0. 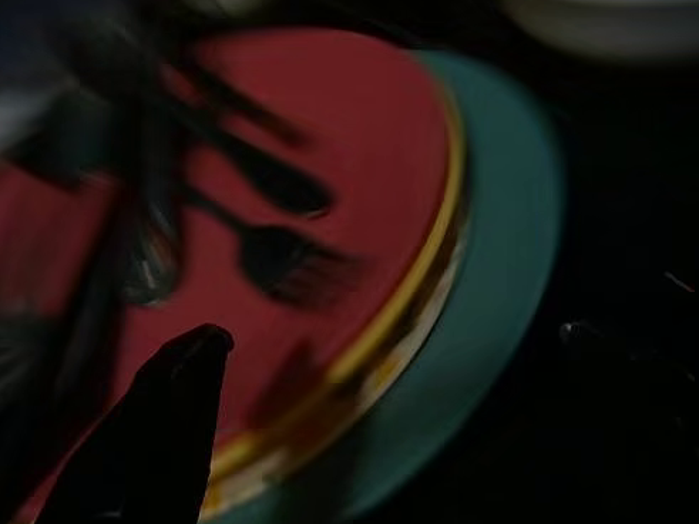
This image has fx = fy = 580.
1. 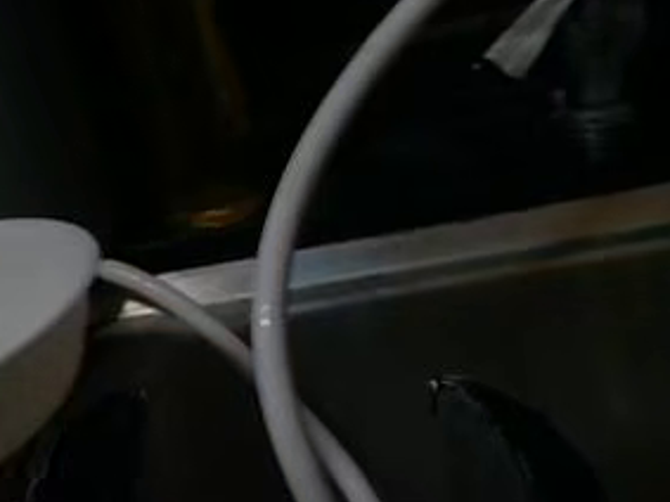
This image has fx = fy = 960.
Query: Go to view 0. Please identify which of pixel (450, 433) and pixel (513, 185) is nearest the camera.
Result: Pixel (450, 433)
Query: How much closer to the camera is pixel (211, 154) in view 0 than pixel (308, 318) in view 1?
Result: 24.7 cm
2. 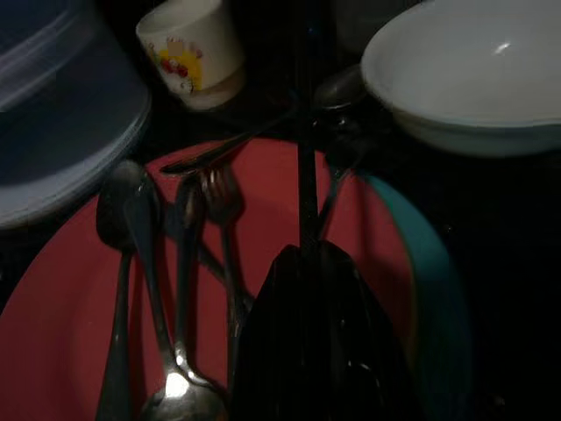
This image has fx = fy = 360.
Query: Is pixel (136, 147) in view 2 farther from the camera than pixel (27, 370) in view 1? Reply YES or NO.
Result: YES
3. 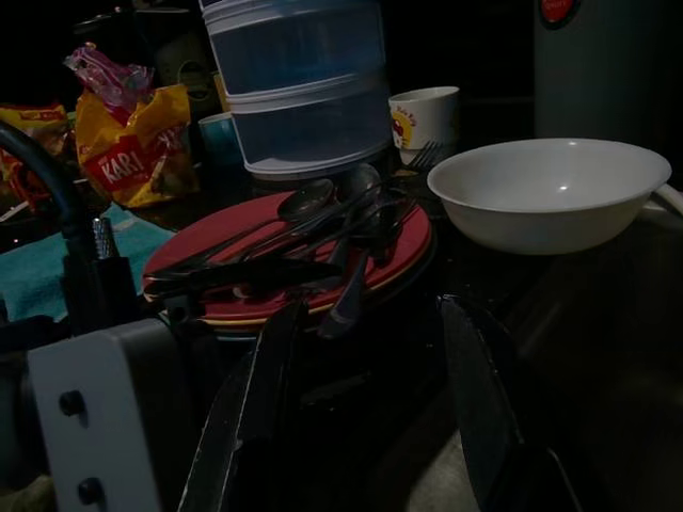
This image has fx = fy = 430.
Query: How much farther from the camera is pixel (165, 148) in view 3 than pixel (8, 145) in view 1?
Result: 17.2 cm
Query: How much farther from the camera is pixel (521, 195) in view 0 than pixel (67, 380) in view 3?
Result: 5.5 cm
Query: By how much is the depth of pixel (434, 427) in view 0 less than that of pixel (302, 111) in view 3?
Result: 41.0 cm
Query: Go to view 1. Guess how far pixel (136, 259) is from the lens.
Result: Approximately 46.9 cm
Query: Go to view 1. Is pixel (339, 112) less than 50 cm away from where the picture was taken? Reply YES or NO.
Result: YES
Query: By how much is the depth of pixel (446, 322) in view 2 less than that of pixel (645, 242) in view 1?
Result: 29.7 cm
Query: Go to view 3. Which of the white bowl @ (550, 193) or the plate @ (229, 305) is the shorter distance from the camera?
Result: The plate
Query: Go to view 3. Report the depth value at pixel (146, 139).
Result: Approximately 56.5 cm
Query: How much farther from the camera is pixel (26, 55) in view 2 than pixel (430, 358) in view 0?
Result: 10.4 cm
